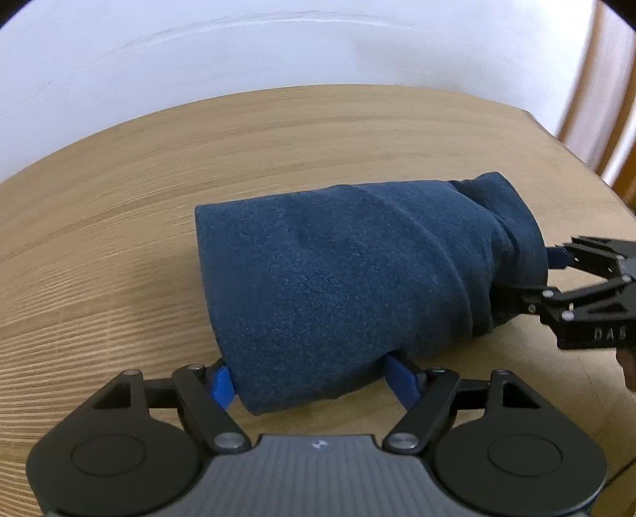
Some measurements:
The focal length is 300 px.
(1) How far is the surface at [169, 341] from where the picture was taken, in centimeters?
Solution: Somewhere near 18.5cm.
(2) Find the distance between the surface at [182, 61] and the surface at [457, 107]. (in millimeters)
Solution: approx 575mm
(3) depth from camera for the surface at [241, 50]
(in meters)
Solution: Maybe 0.446m.
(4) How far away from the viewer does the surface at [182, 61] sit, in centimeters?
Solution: 41.9cm.
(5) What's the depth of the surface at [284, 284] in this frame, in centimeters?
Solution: About 11.9cm from the camera.
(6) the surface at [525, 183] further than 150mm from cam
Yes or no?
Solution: yes
